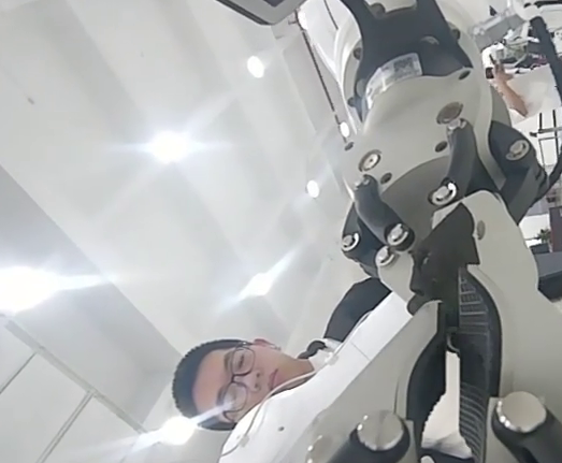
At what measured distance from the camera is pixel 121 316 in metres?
5.00

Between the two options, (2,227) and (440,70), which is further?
(2,227)

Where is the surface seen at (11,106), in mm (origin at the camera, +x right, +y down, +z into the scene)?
(-1846, -867, 4708)

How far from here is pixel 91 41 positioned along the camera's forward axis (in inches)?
205.94

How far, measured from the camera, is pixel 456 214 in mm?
143

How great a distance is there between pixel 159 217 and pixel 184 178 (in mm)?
512

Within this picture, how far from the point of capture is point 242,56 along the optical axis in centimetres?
632.9

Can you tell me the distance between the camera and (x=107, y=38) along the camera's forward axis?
5.34m

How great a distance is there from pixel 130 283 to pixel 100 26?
226.9 cm

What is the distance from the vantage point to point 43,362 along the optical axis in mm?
4604

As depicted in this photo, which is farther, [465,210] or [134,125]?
[134,125]

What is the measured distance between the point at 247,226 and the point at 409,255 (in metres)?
5.83

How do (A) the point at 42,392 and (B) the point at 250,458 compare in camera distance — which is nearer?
(B) the point at 250,458

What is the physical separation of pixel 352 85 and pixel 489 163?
0.10 metres

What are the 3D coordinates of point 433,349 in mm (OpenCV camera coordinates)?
(34, 27, 104)

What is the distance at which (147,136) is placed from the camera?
542.7 centimetres

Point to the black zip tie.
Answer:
[451,337]

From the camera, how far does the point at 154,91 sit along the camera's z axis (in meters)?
5.55
